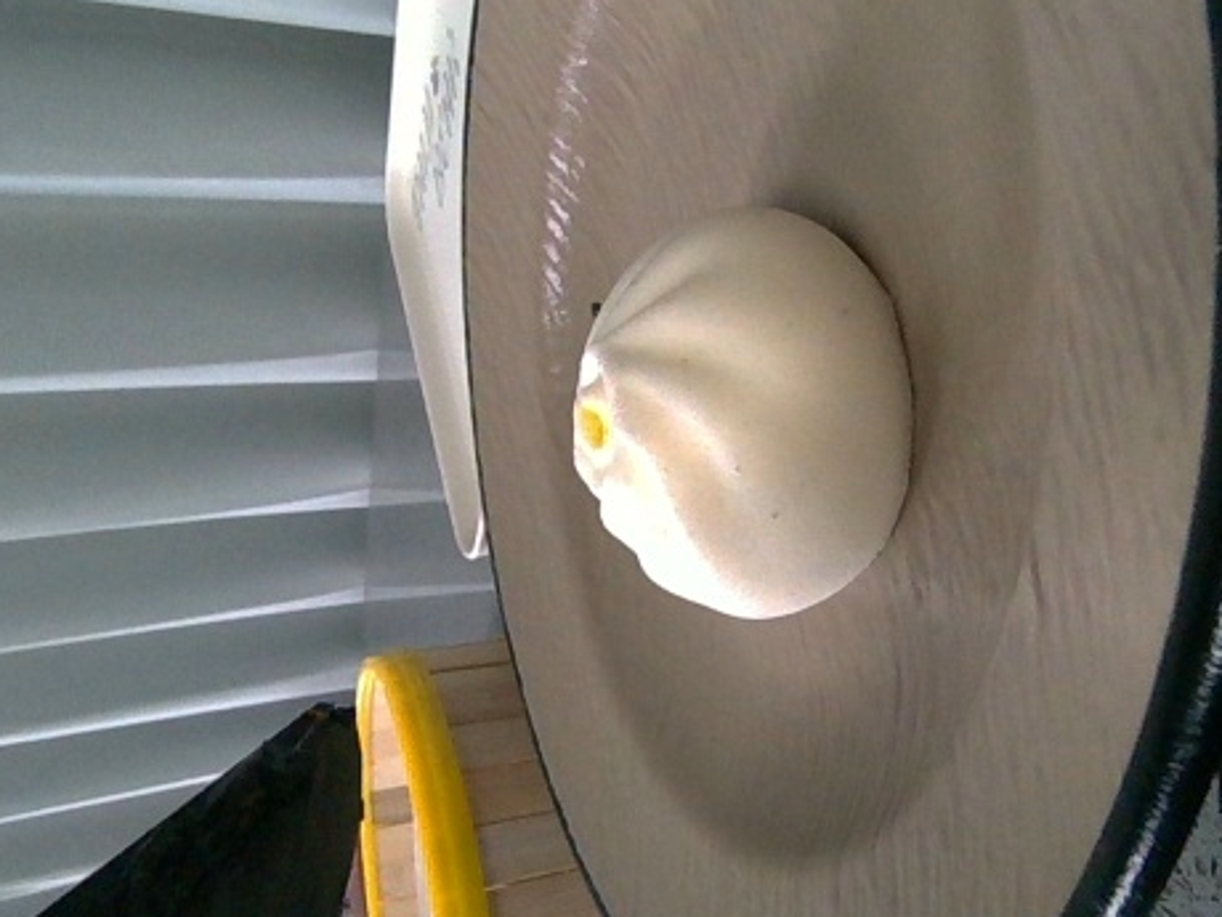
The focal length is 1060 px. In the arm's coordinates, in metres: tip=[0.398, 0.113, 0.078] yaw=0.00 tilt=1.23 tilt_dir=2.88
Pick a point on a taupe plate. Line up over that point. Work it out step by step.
Taupe plate: at (870, 838)
Where the gripper would land: (968, 701)
Offset right in the image ≈ -0.019 m
Offset up in the image ≈ -0.028 m
Image right, in the arm's axes = (cos(yaw), sin(yaw)) = (cos(0.00), sin(0.00)) = (1.000, 0.000)
Image up, in the arm's axes = (-sin(yaw), cos(yaw)) = (0.000, 1.000)
Move = offset right × image right + offset up × image up = -0.019 × (1.000, 0.000) + (-0.028) × (0.000, 1.000) = (-0.019, -0.028) m
Goal = tip + move = (0.398, 0.113) + (-0.019, -0.028) = (0.379, 0.085) m
Distance to move = √((-0.019)² + (-0.028)²) = 0.034 m
Lined up before the move (within 0.02 m)? 0.034 ≥ 0.02, so no
